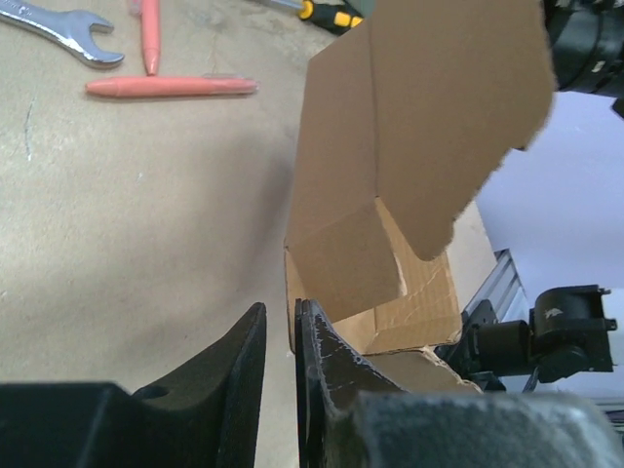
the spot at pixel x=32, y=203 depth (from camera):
196 millimetres
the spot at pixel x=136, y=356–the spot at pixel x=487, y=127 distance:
193 millimetres
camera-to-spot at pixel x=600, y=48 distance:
267 millimetres
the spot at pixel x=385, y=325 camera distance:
238 millimetres
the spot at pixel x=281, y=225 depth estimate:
326 millimetres
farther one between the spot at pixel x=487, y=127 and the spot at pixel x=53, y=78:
The spot at pixel x=53, y=78
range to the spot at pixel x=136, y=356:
214 millimetres
